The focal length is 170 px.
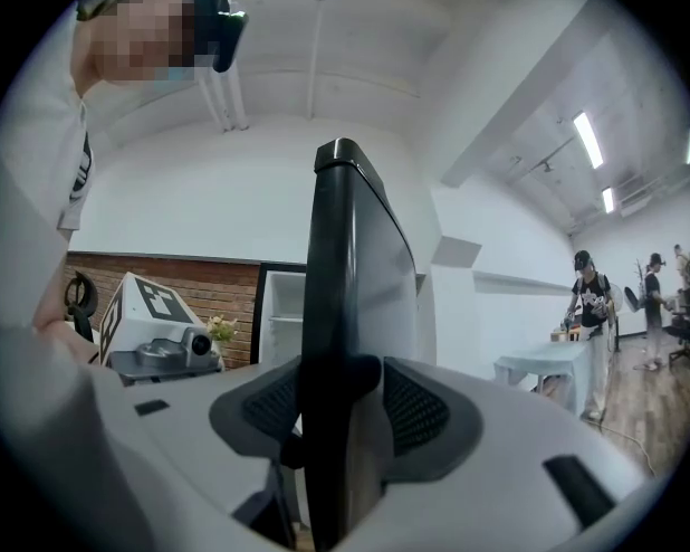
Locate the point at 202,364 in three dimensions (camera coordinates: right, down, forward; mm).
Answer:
(-127, 79, 114)

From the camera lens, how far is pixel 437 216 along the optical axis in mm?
1045

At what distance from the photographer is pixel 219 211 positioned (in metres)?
0.999

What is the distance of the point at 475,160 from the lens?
2.991 ft

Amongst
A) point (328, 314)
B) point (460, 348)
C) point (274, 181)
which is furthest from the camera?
point (274, 181)

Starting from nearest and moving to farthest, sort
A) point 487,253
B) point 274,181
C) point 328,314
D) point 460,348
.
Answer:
point 328,314
point 460,348
point 274,181
point 487,253

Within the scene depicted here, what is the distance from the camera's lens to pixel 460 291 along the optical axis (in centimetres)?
110.4

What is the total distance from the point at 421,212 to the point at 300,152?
3.772 ft

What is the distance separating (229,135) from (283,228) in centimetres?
133.1

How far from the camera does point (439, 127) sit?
104.9 cm

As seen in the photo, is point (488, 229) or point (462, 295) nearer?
point (462, 295)

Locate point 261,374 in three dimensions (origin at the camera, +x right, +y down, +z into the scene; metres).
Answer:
(-0.045, 0.054, 0.079)

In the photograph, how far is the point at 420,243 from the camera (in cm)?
119.9

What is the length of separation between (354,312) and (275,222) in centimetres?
112.0

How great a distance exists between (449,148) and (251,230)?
1589 mm

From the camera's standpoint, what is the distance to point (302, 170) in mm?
1204

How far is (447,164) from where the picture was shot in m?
1.052

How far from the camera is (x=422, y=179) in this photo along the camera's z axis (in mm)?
1299

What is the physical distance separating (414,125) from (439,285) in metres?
1.727

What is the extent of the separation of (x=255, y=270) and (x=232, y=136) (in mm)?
1430

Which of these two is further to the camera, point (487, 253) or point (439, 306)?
point (487, 253)

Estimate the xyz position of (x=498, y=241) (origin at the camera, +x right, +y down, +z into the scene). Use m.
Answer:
(1.623, -0.358, 1.397)
